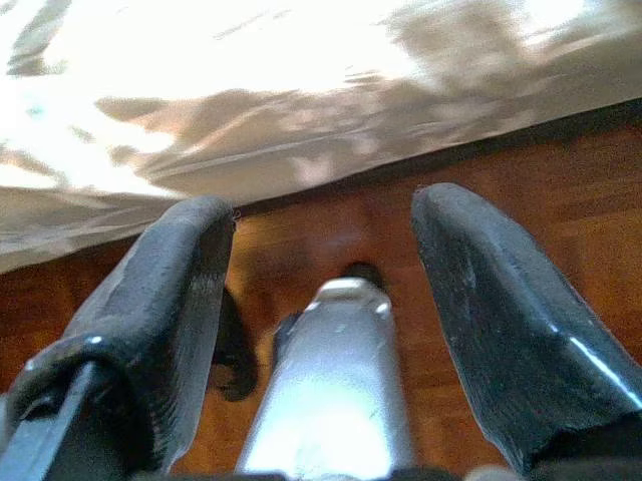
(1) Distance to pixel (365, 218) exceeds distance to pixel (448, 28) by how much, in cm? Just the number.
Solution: 42
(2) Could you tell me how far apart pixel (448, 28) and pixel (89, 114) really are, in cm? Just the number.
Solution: 23
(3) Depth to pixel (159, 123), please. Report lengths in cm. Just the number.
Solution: 26
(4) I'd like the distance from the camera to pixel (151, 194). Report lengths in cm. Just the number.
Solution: 30
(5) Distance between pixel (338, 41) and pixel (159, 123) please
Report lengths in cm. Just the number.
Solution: 12
